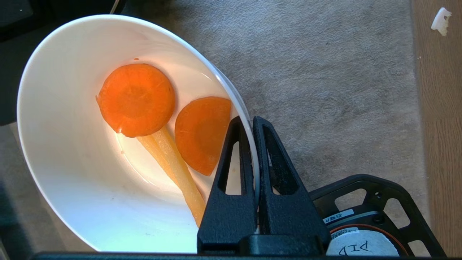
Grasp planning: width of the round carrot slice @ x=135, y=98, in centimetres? 4cm
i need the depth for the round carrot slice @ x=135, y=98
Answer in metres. 0.13m
